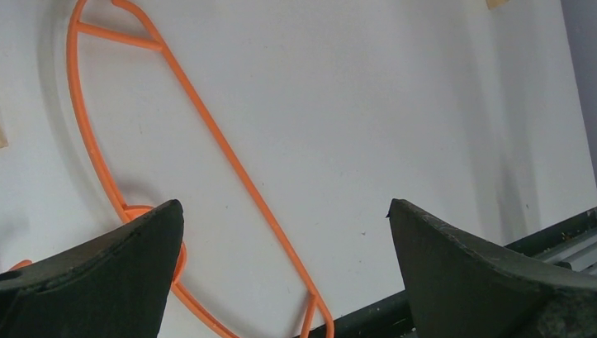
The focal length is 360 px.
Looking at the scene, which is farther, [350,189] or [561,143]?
[561,143]

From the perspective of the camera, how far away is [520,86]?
1.727 feet

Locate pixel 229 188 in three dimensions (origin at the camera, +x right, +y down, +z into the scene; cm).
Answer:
(-5.7, 1.6, 29.4)

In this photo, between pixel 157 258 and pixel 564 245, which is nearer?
pixel 157 258

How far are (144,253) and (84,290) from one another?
31 mm

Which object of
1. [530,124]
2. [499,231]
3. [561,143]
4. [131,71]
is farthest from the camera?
[561,143]

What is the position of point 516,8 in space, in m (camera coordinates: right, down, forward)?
(0.333, -0.245, 0.543)

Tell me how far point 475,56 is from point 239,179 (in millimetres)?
375

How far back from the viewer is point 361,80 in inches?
14.78

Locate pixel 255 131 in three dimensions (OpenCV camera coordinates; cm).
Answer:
(-3.8, -3.3, 31.0)

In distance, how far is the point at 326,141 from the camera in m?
0.346

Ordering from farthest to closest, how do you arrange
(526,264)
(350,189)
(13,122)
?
1. (350,189)
2. (13,122)
3. (526,264)

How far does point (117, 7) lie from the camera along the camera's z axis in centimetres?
26.3

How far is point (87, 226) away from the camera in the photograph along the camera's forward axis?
9.47 inches

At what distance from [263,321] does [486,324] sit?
24.9 cm

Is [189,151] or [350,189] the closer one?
[189,151]

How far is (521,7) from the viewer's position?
0.551 meters

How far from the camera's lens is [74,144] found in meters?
0.241

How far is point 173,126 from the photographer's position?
27.6 cm

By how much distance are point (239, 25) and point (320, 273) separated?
237 mm

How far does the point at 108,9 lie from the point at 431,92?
1.140 ft

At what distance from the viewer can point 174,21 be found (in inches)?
11.18

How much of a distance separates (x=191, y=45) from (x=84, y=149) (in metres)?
0.118
